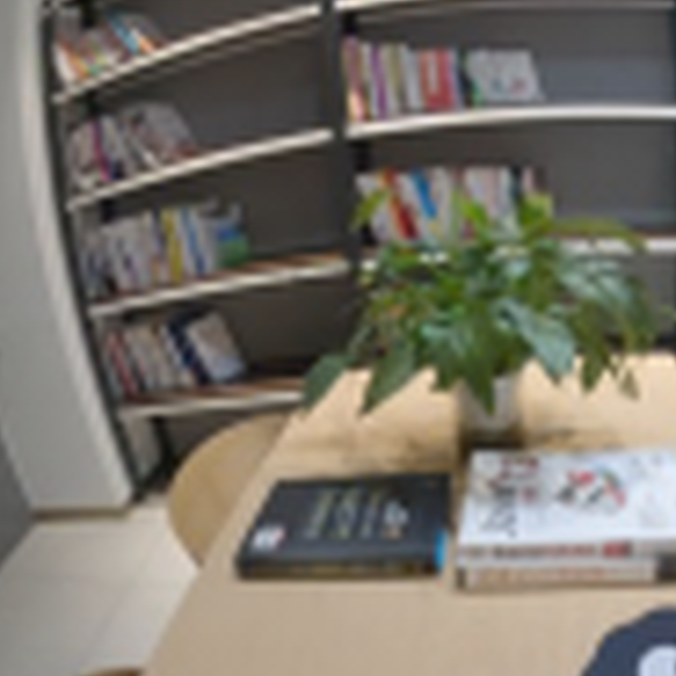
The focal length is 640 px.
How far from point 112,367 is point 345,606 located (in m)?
2.12

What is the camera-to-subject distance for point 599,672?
0.47 meters

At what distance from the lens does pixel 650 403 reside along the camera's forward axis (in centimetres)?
94.8

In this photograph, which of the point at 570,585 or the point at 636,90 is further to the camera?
the point at 636,90

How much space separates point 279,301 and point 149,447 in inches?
36.23

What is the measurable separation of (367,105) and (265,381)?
41.08 inches

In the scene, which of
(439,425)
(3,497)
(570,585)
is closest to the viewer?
(570,585)

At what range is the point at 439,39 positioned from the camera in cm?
200.6

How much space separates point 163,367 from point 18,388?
0.67 meters

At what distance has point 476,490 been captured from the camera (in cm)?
70.8

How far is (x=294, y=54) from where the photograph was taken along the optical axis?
7.023 feet

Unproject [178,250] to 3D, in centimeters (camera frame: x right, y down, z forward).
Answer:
(-59.5, -33.5, 228.5)

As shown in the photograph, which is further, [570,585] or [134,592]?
[134,592]

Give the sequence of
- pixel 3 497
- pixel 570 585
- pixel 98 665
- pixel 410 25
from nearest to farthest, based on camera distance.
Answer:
pixel 570 585
pixel 98 665
pixel 410 25
pixel 3 497

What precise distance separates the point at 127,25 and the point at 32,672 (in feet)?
7.25

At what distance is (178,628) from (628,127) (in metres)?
2.05

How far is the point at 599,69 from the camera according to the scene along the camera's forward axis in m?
1.89

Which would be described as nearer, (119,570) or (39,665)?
(39,665)

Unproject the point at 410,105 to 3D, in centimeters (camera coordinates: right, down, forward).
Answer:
(19.3, -74.9, 193.3)

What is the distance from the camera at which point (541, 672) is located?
0.49 meters

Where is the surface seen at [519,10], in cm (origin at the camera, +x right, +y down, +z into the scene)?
(53.0, -114.6, 190.3)

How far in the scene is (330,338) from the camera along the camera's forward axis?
2489 mm

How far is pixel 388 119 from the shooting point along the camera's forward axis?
1896mm
